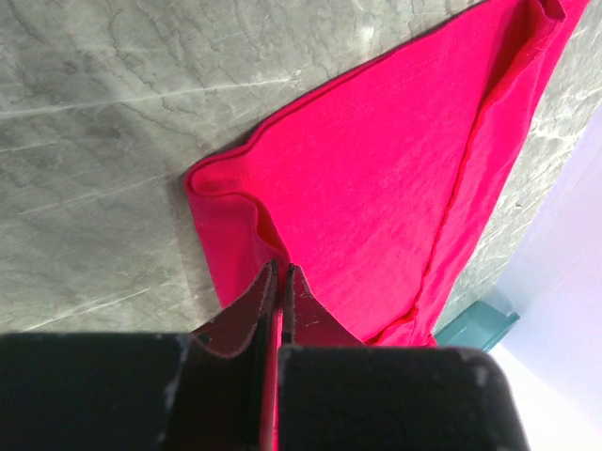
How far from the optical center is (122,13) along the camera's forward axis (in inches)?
4.40

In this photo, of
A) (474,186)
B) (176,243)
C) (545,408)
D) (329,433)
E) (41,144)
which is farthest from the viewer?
(545,408)

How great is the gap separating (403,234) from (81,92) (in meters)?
0.28

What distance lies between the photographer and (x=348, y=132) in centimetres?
20.2

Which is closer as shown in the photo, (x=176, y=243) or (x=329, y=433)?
(x=329, y=433)

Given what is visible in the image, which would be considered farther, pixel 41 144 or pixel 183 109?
pixel 183 109

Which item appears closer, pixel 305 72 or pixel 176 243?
pixel 305 72

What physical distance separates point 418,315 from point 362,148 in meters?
0.39

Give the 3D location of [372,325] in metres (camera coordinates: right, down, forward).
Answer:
(0.093, 0.125, 0.471)

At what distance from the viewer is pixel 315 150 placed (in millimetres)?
197

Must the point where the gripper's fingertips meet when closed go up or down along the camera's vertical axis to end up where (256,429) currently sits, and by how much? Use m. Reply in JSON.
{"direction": "down", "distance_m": 0.021}

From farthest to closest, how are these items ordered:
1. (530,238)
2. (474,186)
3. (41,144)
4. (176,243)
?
1. (530,238)
2. (474,186)
3. (176,243)
4. (41,144)

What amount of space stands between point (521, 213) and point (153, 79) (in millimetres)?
581

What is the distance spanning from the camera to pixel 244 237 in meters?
0.19

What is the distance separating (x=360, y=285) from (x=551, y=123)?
0.27 metres

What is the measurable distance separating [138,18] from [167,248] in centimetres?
10.6

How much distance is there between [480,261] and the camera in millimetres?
609

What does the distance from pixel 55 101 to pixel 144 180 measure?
4.5 centimetres

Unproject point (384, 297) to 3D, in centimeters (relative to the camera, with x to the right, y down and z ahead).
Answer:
(9.7, 8.0, 42.4)

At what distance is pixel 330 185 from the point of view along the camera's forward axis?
225 millimetres

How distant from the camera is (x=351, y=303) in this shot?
1.234ft

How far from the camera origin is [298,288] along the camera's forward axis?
4.43 inches

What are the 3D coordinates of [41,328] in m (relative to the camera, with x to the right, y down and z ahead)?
(-0.123, 0.048, 0.173)

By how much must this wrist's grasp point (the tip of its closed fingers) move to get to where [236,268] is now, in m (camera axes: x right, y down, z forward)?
(-0.029, 0.004, 0.052)

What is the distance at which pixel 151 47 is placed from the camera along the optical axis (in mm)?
122

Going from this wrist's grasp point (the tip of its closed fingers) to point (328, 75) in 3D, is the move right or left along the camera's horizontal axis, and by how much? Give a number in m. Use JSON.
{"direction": "right", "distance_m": 0.020}

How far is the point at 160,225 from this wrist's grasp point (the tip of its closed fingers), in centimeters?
6.8
